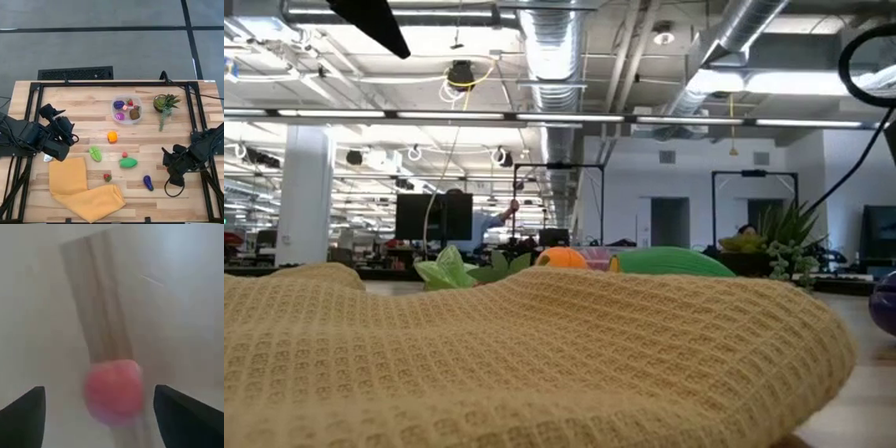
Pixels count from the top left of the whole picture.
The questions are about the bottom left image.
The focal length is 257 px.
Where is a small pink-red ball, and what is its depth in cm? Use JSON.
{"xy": [114, 390], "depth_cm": 12.1}
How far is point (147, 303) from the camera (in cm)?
11.4
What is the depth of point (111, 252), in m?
0.112
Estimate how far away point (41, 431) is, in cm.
9.6
